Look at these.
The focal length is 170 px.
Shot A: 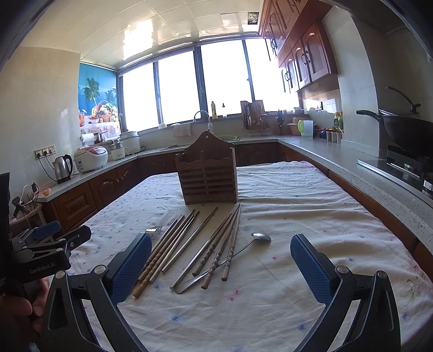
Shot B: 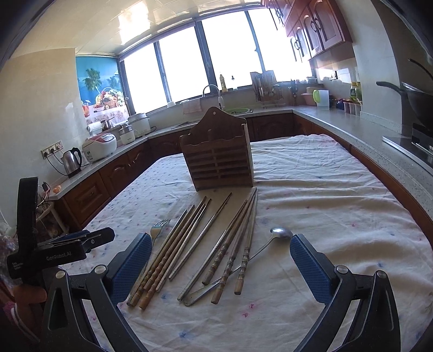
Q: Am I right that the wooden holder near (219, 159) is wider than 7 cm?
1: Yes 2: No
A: 1
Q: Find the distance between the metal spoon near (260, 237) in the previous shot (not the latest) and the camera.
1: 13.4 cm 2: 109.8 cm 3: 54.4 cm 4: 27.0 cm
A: 4
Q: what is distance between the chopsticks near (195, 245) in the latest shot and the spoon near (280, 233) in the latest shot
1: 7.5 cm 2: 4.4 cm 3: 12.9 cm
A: 3
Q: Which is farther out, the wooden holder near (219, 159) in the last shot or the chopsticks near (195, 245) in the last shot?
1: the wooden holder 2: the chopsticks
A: 1
